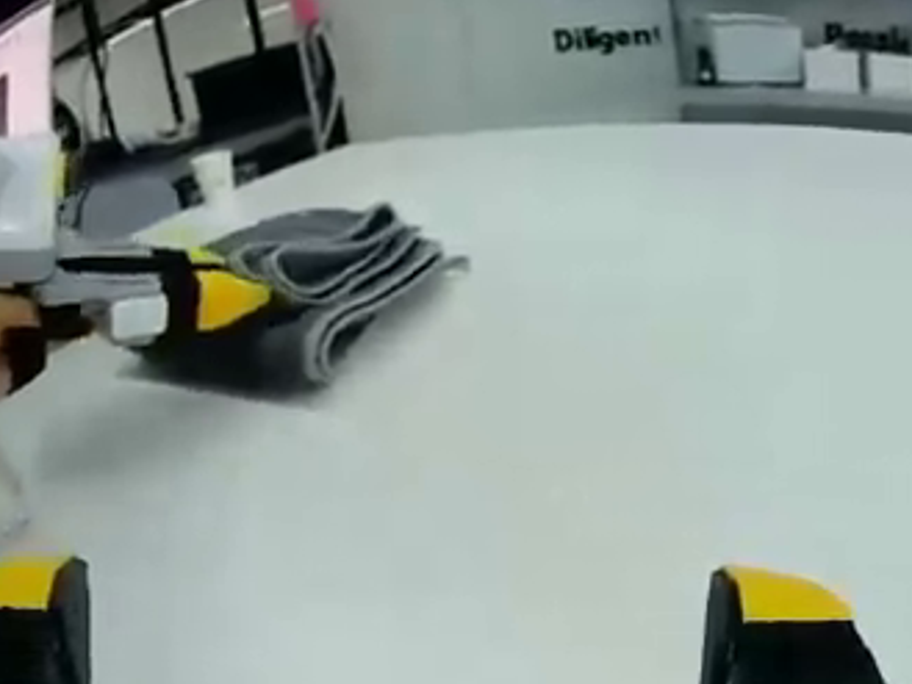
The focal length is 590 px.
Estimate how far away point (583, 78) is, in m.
2.490
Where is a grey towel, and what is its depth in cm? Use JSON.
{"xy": [336, 267], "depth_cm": 37.3}
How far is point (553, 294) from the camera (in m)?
0.395
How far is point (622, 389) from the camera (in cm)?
27.8
